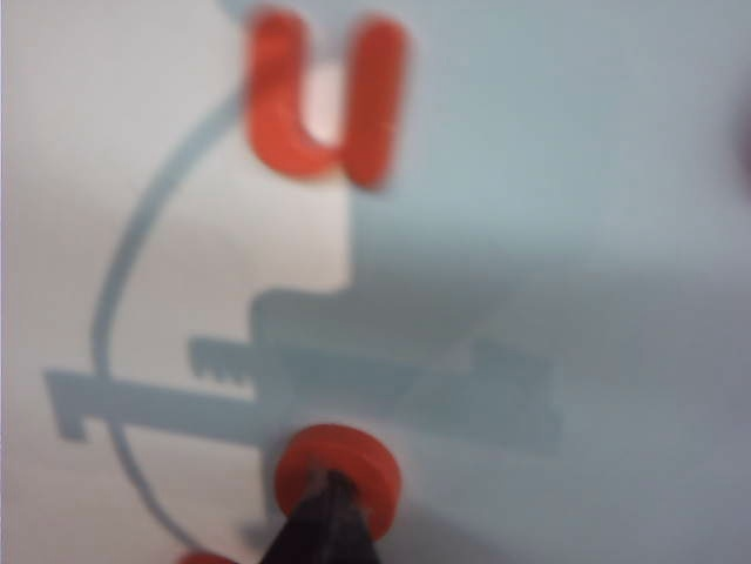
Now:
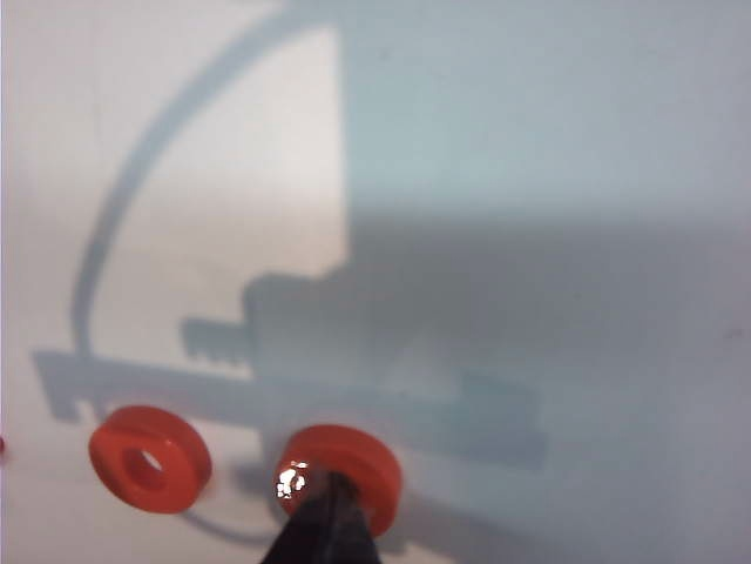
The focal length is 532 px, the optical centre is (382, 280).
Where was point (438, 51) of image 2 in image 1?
out of view
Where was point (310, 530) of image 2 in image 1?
on the gripper
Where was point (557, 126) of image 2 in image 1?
out of view
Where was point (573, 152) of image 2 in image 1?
out of view
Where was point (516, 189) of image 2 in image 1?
out of view
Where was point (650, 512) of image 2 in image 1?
out of view
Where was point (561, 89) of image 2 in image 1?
out of view
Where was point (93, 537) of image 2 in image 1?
out of view
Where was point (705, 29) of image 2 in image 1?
out of view
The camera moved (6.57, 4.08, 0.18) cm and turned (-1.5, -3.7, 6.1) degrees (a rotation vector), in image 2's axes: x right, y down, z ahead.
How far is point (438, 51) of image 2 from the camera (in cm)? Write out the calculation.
Match in image 1: out of view, so can't triangulate
Depth ≈ 7.1 cm
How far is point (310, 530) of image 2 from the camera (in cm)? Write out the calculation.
Match in image 1: it moves with the camera, so can't triangulate
Depth ≈ 8.1 cm
